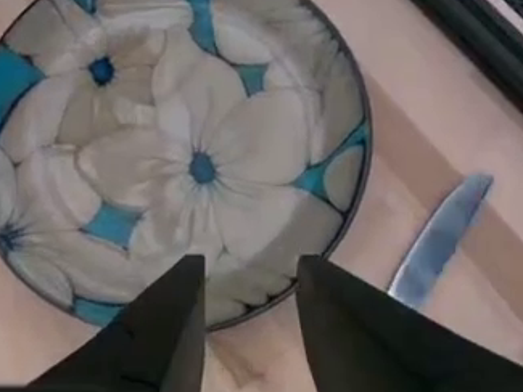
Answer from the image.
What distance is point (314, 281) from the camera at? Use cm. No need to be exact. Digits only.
10
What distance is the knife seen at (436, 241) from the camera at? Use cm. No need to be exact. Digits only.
29
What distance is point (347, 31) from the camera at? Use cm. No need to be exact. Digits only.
32
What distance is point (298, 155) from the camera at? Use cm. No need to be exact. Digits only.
30
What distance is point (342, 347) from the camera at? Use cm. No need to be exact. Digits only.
8
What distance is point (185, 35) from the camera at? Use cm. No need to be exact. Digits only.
31
